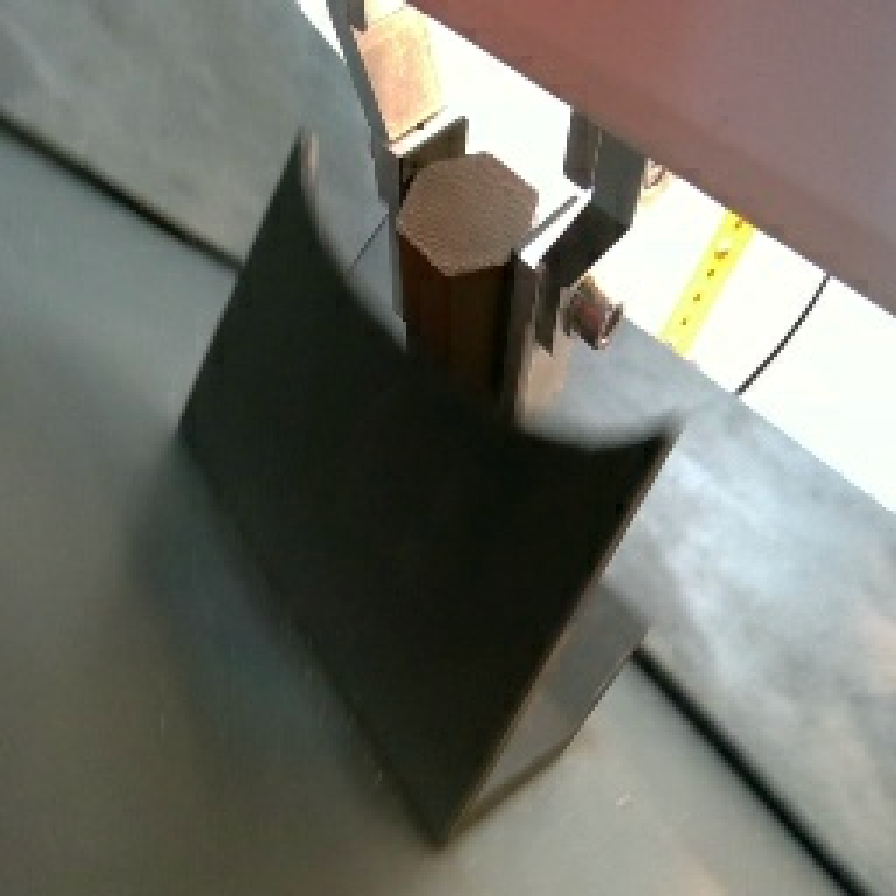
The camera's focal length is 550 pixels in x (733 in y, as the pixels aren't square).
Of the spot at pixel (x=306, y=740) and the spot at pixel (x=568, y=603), the spot at pixel (x=568, y=603) is higher.
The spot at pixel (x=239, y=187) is 40 millimeters above the work surface.
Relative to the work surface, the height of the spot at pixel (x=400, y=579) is 25 millimeters.
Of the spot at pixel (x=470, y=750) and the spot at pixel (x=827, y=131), the spot at pixel (x=827, y=131) is higher.
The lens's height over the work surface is 66 millimeters.
